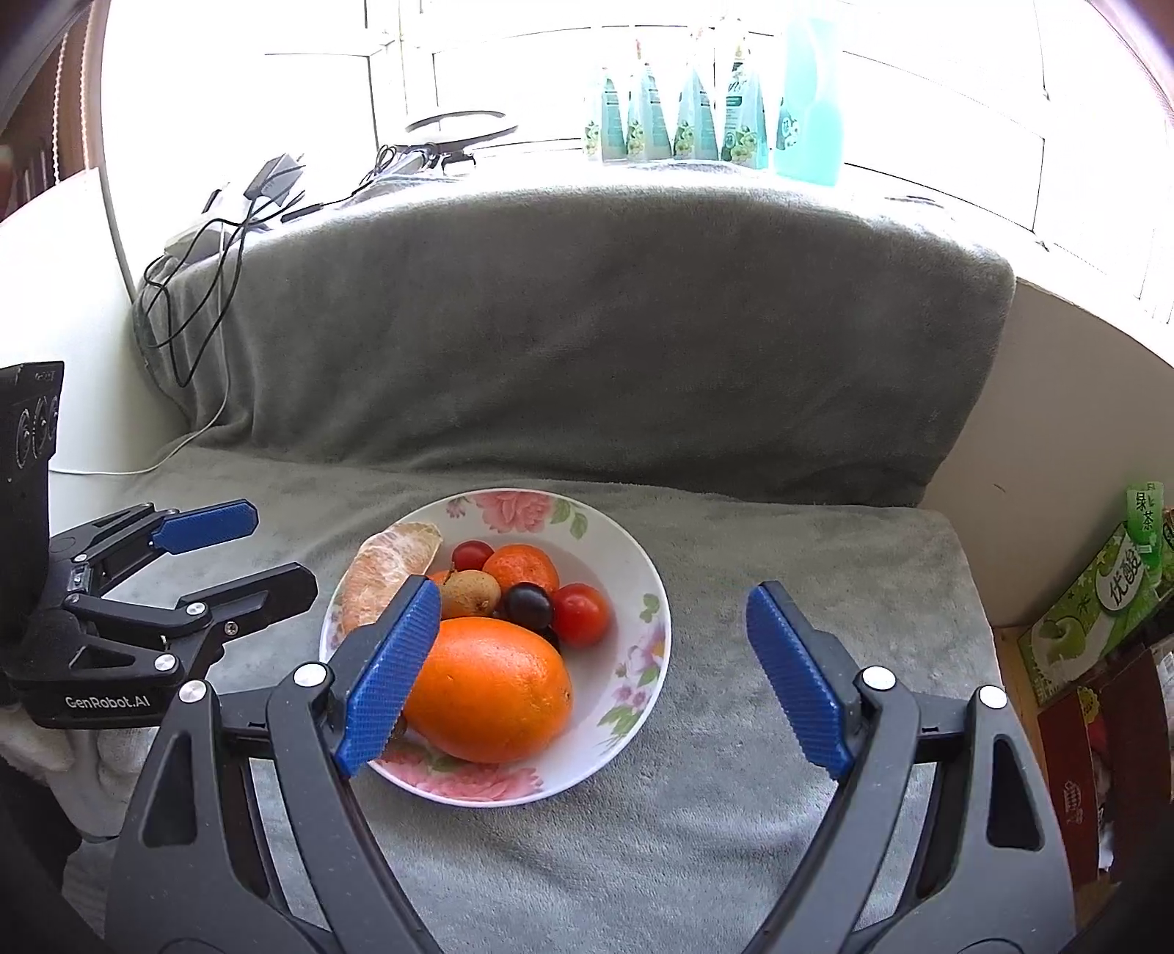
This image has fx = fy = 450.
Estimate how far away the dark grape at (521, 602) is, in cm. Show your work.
Real size ≈ 2.5 cm
Edge pixels: (503, 594), (553, 616)
Size in the image = √((553 − 503)² + (616 − 594)²) = 55 px
Distance from the camera = focal length × real size ÷ size in the image = 450 × 2.5 ÷ 55 = 20.5 cm
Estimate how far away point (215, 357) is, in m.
0.332
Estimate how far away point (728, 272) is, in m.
0.224
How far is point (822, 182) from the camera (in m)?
0.402
